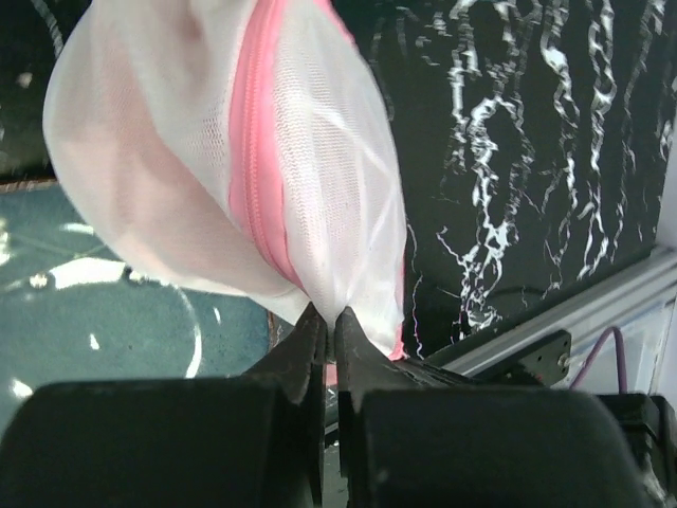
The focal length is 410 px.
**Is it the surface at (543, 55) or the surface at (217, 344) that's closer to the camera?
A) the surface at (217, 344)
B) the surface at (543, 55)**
A

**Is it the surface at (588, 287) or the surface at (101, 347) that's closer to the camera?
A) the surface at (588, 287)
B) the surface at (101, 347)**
B

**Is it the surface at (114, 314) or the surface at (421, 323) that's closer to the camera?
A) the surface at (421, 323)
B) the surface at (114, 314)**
B

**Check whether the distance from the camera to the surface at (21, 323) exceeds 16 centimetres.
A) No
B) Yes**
B

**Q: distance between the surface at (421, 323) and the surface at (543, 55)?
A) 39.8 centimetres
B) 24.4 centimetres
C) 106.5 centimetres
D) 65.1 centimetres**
B

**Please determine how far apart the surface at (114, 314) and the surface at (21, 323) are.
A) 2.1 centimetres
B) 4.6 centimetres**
B

